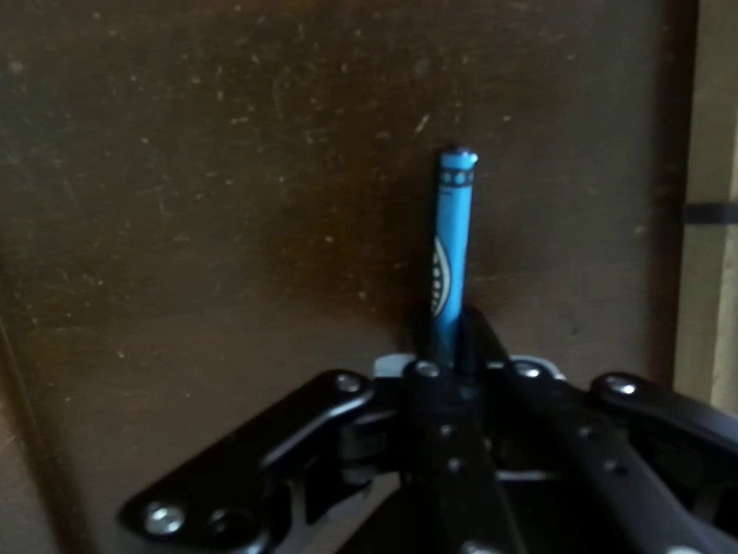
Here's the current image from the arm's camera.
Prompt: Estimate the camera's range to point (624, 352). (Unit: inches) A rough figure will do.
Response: Looks like 7 inches.

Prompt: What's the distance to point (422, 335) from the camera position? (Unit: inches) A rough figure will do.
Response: 6 inches from the camera.

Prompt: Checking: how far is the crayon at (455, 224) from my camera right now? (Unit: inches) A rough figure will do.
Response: Approximately 6 inches.

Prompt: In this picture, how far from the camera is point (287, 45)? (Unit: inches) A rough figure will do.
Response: Looks like 6 inches.

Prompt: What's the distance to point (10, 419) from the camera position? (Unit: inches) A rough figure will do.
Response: Roughly 6 inches from the viewpoint.

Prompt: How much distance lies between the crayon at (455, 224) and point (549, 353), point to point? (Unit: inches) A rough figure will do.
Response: About 2 inches.

